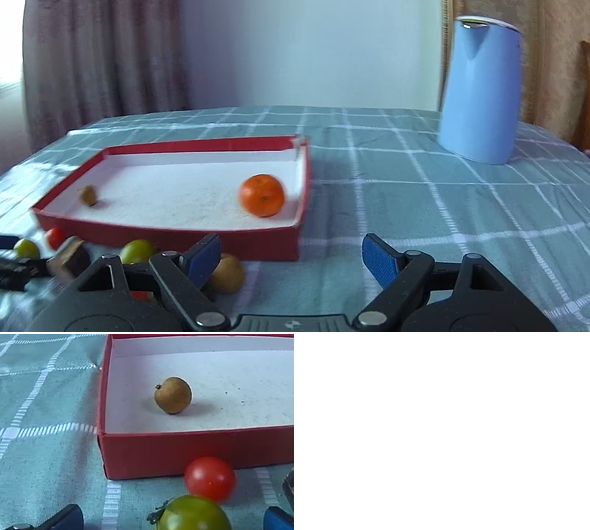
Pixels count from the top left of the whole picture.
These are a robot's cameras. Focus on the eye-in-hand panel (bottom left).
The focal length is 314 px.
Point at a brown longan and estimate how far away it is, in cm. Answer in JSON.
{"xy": [173, 395], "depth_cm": 22.2}
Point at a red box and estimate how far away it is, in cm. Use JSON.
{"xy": [267, 450], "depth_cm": 18.1}
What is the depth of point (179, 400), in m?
0.22
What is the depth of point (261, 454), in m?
0.18
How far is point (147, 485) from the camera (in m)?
0.18
